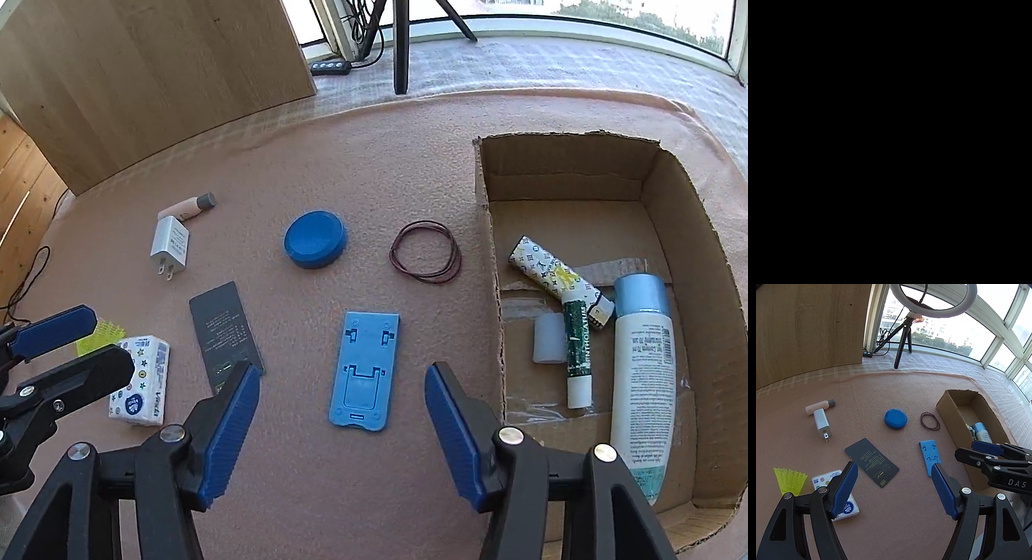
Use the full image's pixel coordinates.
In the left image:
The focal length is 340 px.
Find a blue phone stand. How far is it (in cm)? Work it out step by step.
Pixel: (364, 364)
Opposite edges: (356, 427), (373, 312)
Size in pixels = √((373 - 356)² + (427 - 312)²) = 116 px
Physical size ≈ 7.5 cm
Depth = focal length × physical size / size in pixels = 340 × 7.5 / 116 = 22.0 cm
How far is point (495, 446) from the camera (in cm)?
7.0
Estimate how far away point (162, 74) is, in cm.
36.5
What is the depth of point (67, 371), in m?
0.10
